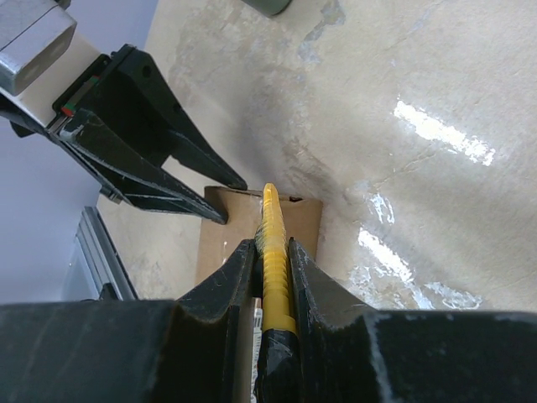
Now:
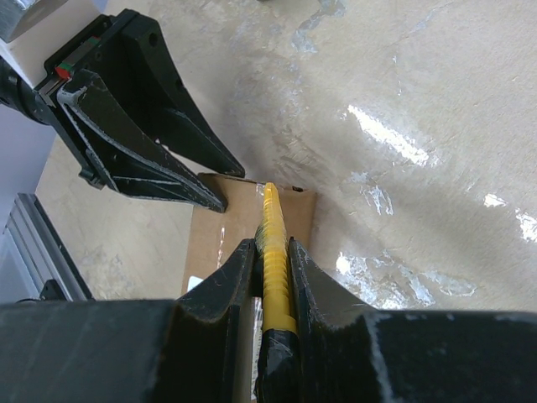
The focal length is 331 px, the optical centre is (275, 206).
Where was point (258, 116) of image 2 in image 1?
[270, 128]
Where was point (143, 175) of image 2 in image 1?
[150, 192]
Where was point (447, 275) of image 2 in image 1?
[450, 287]
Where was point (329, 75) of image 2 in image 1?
[331, 84]
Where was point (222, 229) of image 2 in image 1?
[225, 240]
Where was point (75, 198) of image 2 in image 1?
[125, 210]
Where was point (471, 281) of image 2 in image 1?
[476, 294]
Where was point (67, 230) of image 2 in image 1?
[120, 239]
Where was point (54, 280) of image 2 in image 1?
[110, 283]
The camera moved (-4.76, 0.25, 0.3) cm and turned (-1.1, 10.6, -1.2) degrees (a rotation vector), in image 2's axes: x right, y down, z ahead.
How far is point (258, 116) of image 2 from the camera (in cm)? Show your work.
In image 1: (270, 128)
Lens distortion: small
Corrected for the turn = (270, 128) rotated by (1.1, -10.6, 1.2) degrees = (209, 119)
Disparity in x = 209 - 258 = -49 px
Pixels from centre = 209 - 275 = -66 px
Depth = (focal length * move right - pixels from centre * move ahead) / disparity = (331 * (-4.76) - (-66) * 0.3) / (-49) = (-1575.56 - (-19.8)) / (-49) = -1555.76 / (-49) = 31.8 cm
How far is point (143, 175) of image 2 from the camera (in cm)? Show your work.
In image 1: (150, 192)
Lens distortion: small
Corrected for the turn = (150, 192) rotated by (1.1, -10.6, 1.2) degrees = (74, 180)
Disparity in x = 74 - 143 = -69 px
Pixels from centre = 74 - 275 = -201 px
Depth = (focal length * move right - pixels from centre * move ahead) / disparity = (331 * (-4.76) - (-201) * 0.3) / (-69) = (-1575.56 - (-60.3)) / (-69) = -1515.26 / (-69) = 22.0 cm
